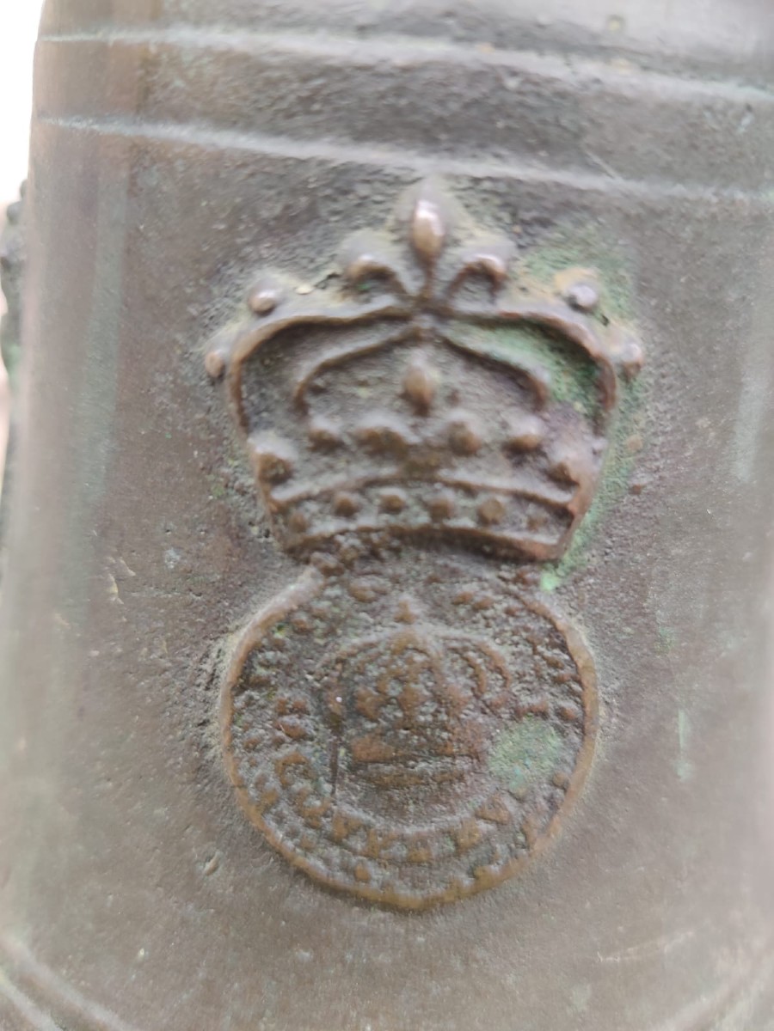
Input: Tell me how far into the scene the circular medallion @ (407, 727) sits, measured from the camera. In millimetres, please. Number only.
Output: 139
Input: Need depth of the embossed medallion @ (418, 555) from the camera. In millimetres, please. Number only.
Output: 138
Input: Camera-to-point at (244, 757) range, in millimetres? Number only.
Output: 142
